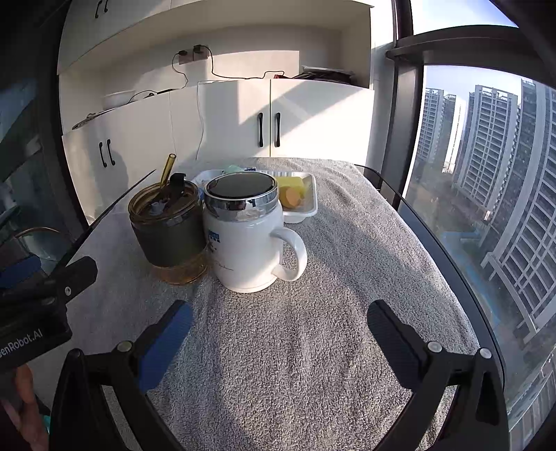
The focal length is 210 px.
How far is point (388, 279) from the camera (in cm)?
25.9
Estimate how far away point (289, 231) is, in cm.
20.4
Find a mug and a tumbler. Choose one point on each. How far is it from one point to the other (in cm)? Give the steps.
Mug: pixel (243, 239), depth ≈ 19.9 cm
Tumbler: pixel (170, 226), depth ≈ 19.3 cm
Gap across the image ≈ 7.6 cm
Depth gap = 19.9 - 19.3 = 0.6 cm
Distance = √(gap across the image² + depth gap²) = √(7.6² + 0.6²) = 7.6 cm
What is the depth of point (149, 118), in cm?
63.4
